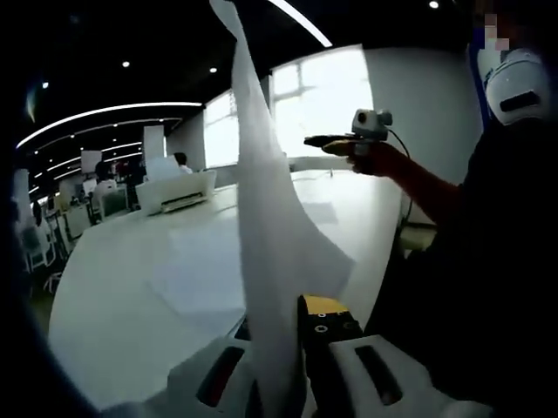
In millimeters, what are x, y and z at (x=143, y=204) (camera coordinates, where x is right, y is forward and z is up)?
(-676, 619, 25)

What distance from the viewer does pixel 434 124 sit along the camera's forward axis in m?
1.568

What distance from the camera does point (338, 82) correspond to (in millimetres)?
2098

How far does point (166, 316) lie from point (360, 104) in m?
2.647

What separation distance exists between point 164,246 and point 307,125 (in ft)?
8.679

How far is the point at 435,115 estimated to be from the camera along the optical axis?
152.4 cm

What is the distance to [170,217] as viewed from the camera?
59.0cm

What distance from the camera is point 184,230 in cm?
45.4

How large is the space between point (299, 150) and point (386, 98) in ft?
4.992

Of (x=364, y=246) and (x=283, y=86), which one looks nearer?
(x=364, y=246)

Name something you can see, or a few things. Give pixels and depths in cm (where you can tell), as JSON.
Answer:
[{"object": "table", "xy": [139, 288]}, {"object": "paper", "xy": [266, 235]}, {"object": "printer", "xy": [173, 187], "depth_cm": 72.3}]

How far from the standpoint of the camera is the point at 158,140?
409.7 cm

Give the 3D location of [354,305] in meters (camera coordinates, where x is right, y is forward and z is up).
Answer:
(0.071, 0.188, -0.113)

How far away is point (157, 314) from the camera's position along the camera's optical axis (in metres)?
0.158

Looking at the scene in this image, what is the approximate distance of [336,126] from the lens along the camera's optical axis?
2333 mm

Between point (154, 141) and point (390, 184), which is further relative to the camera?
point (154, 141)

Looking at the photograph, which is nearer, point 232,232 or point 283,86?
point 232,232

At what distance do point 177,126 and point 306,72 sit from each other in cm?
491.6
